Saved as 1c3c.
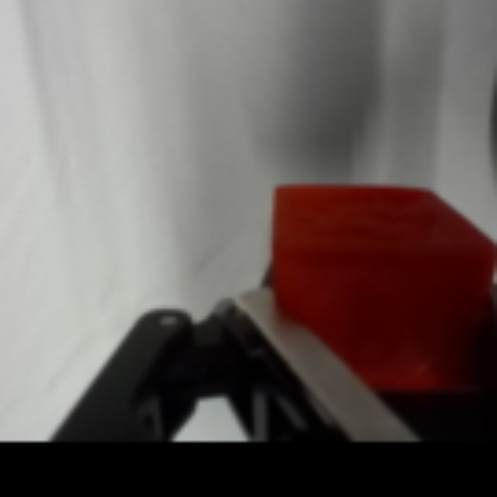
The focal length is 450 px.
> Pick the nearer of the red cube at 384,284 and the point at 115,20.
The red cube at 384,284.
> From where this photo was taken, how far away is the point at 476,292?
Roughly 10.3 cm.
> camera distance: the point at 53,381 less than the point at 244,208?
No.
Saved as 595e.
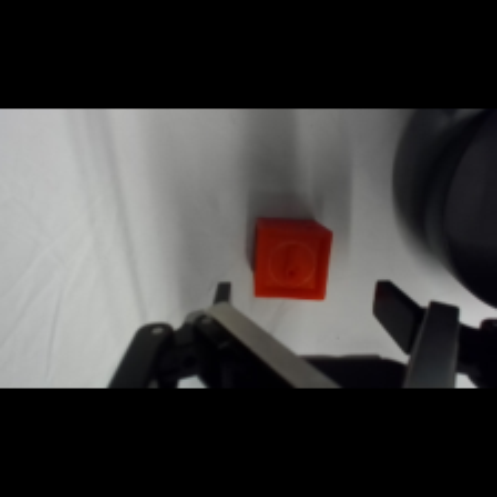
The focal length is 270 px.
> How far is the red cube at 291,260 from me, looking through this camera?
Roughly 20.3 cm.
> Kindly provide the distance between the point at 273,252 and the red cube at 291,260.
Roughly 1.5 cm.
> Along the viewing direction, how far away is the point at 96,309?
Roughly 26.4 cm.
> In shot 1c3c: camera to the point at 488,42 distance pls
Roughly 22.5 cm.
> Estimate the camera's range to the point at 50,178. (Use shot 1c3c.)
Roughly 27.2 cm.
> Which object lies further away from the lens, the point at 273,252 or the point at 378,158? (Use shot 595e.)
The point at 378,158.
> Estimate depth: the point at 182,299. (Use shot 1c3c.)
Roughly 29.3 cm.
